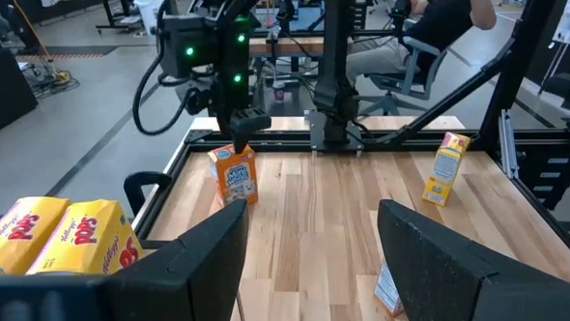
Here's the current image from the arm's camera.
Depth to pixel [15, 260], please. Report lengths in cm. No need to be exact. Tell me briefly.
Answer:
The z-distance from the camera to pixel [15, 260] is 20 centimetres.
Quick one: depth of pixel [128, 2], in cm? No need to be exact. Tell me briefly.
Answer:
By my estimate, pixel [128, 2] is 600 centimetres from the camera.
Is pixel [353, 89] at a shallower depth than pixel [548, 117]? Yes or no?
Answer:
Yes
For this image, determine the depth of pixel [423, 114]. Report lengths in cm. No need to be exact. Tell me briefly.
Answer:
The photo places pixel [423, 114] at a depth of 72 centimetres.
Judging by depth only, is pixel [213, 277] nearer to the viewer than pixel [278, 185]? Yes or no?
Answer:
Yes
Roughly how far is pixel [278, 185] from pixel [15, 260] in the actual scene, in cm? No need to be exact. Use a full sentence.
Answer:
Pixel [15, 260] lies at a distance from pixel [278, 185] of about 50 centimetres.
